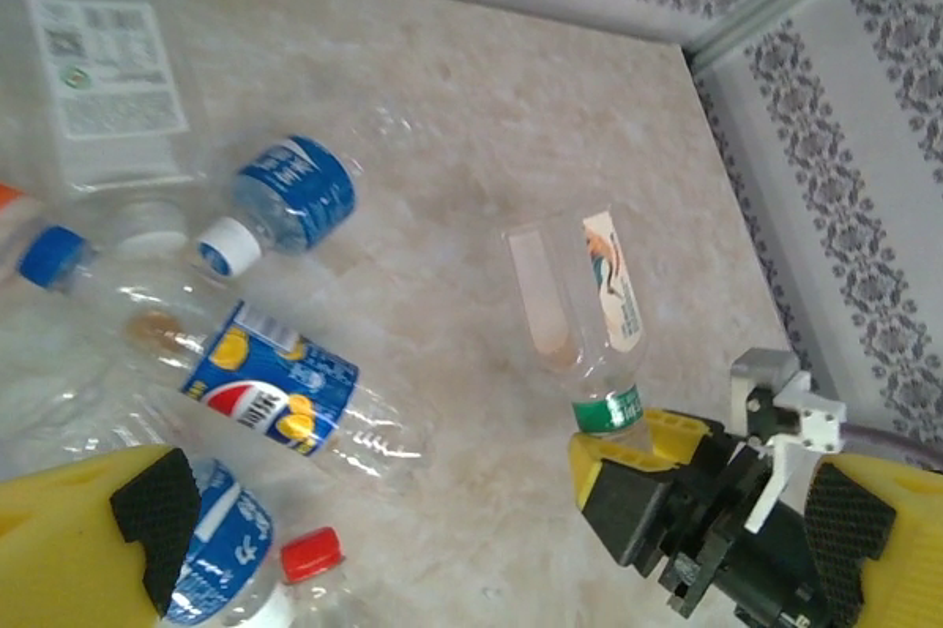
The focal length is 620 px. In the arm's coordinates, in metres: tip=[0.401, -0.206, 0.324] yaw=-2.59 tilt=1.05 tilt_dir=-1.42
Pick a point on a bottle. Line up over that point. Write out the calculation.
Bottle: at (212, 347)
Spot straight below the gripper: (167, 538)
Offset right in the picture ≈ -0.008 m, ignoring height (the point only appears right of the landing spot because of the viewpoint)
Offset up in the picture ≈ 0.086 m
Picture right, in the arm's axes = (cos(yaw), sin(yaw)) = (cos(-2.59), sin(-2.59)) = (-0.852, -0.524)
Picture up, in the arm's axes = (-sin(yaw), cos(yaw)) = (0.524, -0.852)
Move = offset right · picture right + offset up · picture up = -0.008 · (-0.852, -0.524) + 0.086 · (0.524, -0.852) = (0.052, -0.069) m
Goal = tip + move = (0.401, -0.206) + (0.052, -0.069) = (0.453, -0.275) m
Length of the move = √(0.052² + (-0.069)²) = 0.086 m
Lined up before the move (within 0.02 m)? 0.086 ≥ 0.02, so no
